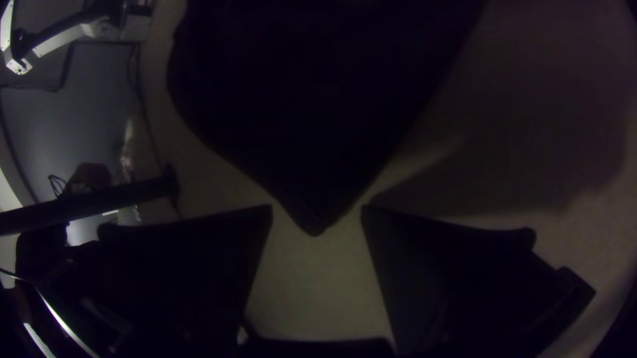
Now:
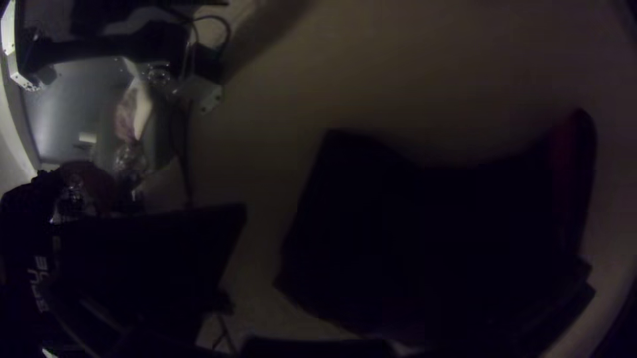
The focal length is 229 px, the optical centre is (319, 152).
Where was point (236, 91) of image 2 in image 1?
[158, 9]
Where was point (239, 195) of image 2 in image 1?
[162, 55]
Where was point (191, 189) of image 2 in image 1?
[144, 101]
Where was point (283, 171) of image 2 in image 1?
[180, 7]
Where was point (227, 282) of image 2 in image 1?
[167, 146]
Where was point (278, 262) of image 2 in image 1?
[183, 66]
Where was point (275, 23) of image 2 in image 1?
out of view
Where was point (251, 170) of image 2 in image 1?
[166, 31]
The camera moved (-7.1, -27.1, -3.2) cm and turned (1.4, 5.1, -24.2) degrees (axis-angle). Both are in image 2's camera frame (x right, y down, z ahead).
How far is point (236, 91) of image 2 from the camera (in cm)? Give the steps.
Match in image 1: (158, 9)
Lens distortion: too large to triangulate
Depth by eye ~ 29.2 cm
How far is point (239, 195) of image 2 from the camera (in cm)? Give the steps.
Match in image 1: (162, 55)
Lens distortion: too large to triangulate
Depth by eye ~ 26.7 cm
